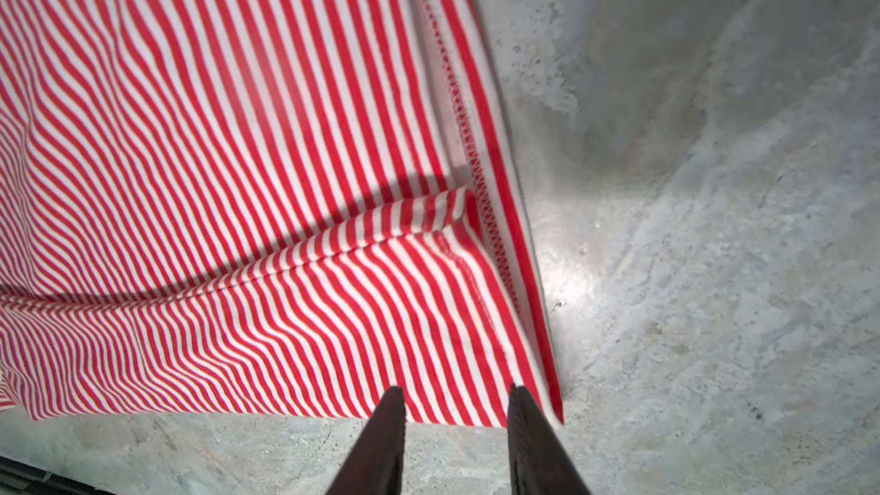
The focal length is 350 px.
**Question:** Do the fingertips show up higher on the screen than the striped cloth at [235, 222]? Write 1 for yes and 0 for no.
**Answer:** 0

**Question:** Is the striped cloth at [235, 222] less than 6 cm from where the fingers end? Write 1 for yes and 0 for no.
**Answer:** 0

